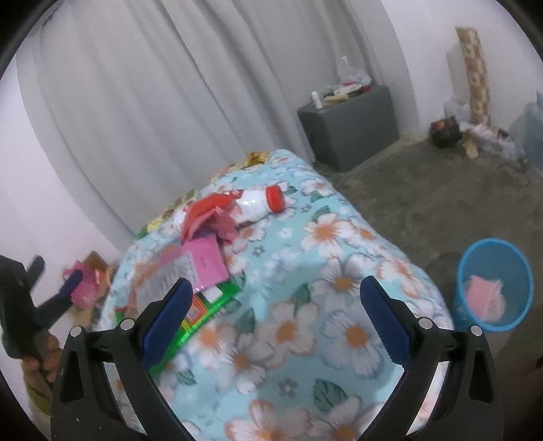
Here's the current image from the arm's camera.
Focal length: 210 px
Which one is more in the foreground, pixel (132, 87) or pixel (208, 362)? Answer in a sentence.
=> I'd say pixel (208, 362).
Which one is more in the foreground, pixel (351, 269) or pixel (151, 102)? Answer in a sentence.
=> I'd say pixel (351, 269).
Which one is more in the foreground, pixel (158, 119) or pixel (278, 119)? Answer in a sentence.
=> I'd say pixel (158, 119).
